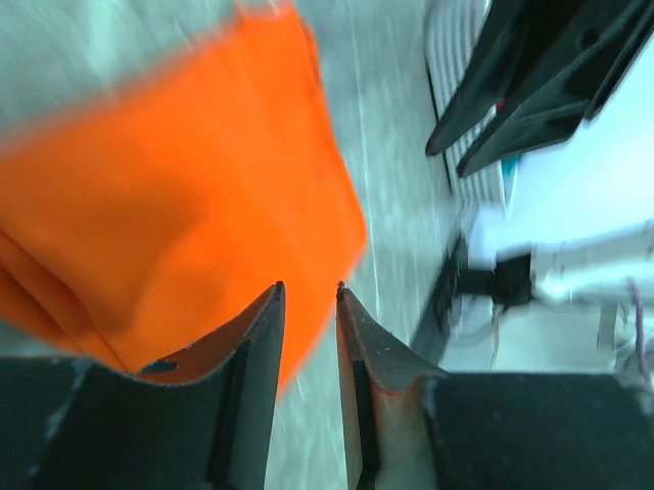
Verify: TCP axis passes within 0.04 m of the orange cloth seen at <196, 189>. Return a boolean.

False

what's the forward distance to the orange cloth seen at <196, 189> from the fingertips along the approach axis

Looks like 7 cm.

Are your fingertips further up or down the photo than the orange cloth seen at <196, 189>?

The fingertips are further down in the photo.

